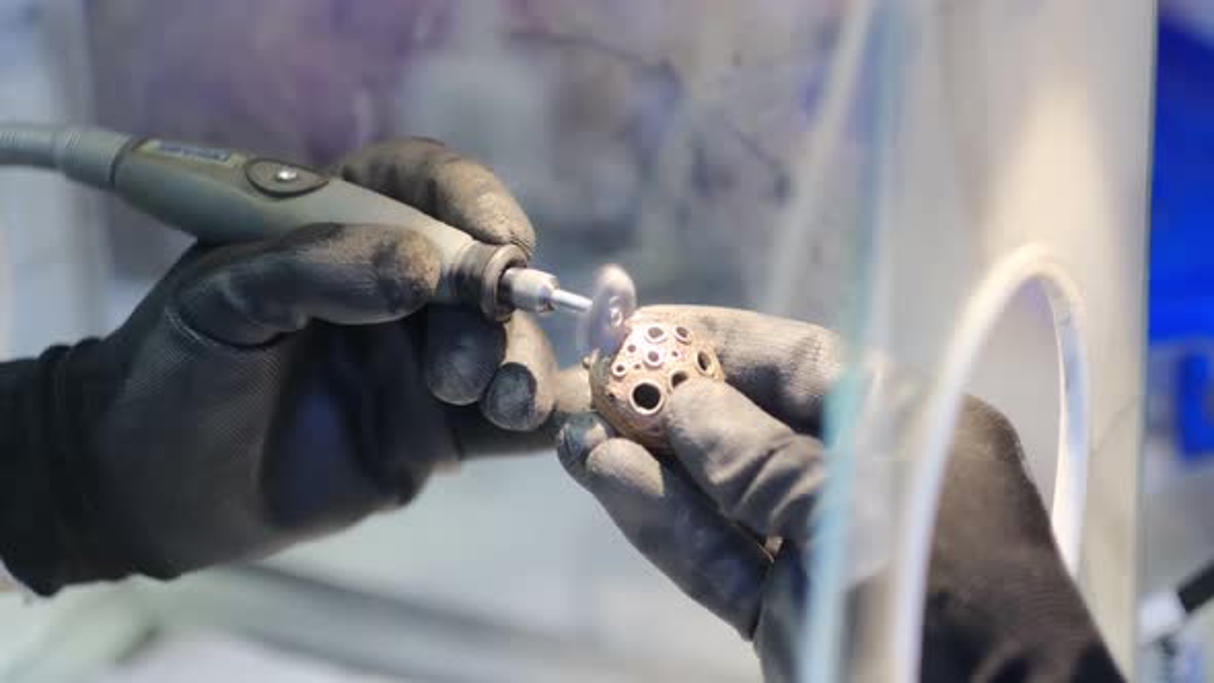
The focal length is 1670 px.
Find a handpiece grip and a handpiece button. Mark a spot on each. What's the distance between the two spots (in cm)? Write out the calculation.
Handpiece grip: at (291, 206), depth ≈ 49.4 cm
Handpiece button: at (282, 177), depth ≈ 49.9 cm
Gap across the image ≈ 1.0 cm
Depth gap = 49.9 - 49.4 = 0.5 cm
Distance = √(gap across the image² + depth gap²) = √(1.0² + 0.5²) = 1.1 cm
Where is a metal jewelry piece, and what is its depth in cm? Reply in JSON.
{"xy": [647, 377], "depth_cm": 43.7}
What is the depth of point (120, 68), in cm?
61.8
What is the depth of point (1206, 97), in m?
0.564
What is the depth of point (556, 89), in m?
0.576
